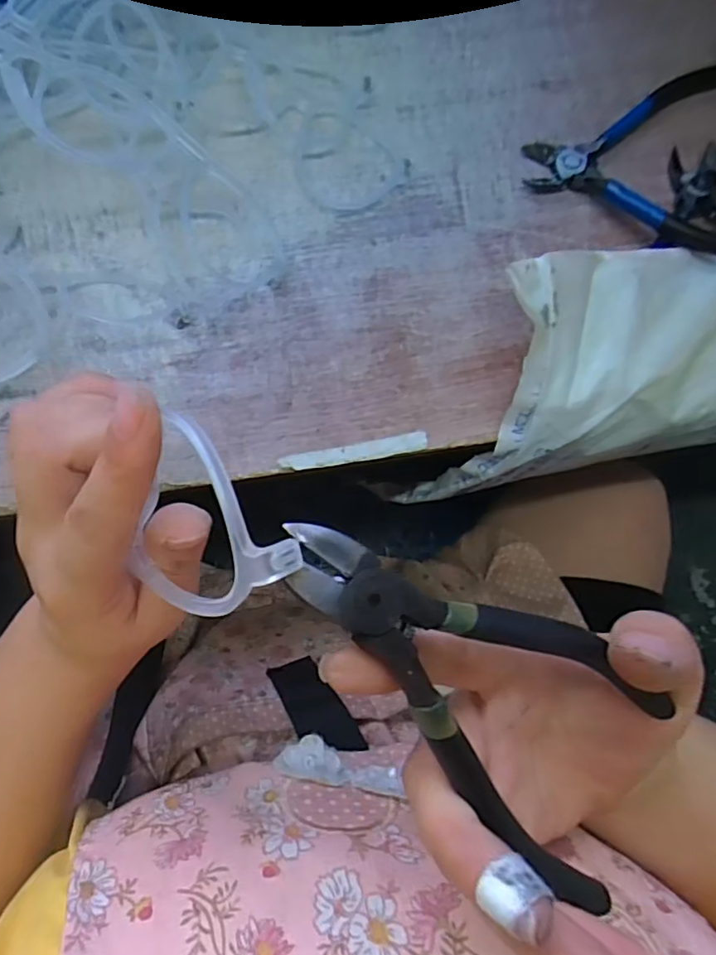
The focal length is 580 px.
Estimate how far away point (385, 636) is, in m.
0.14
